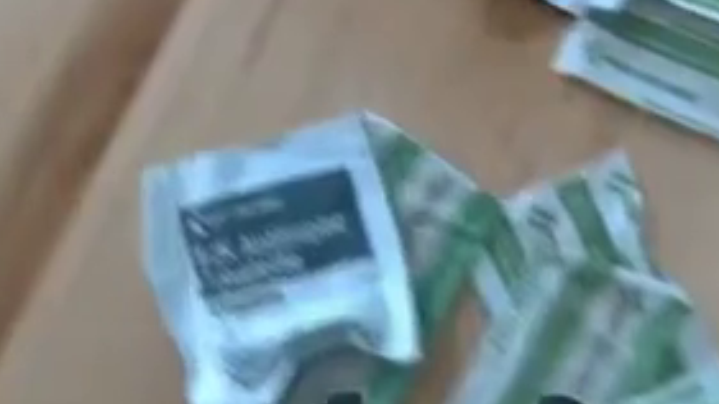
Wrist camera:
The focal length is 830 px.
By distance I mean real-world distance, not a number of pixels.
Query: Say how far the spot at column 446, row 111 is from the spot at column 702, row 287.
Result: 6.7 cm
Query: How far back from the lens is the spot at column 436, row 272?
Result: 16.9 cm
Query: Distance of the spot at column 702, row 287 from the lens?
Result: 17.7 cm
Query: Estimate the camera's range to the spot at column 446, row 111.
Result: 18.0 cm
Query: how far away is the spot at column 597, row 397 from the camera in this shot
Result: 16.6 cm
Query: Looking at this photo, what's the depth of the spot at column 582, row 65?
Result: 18.5 cm
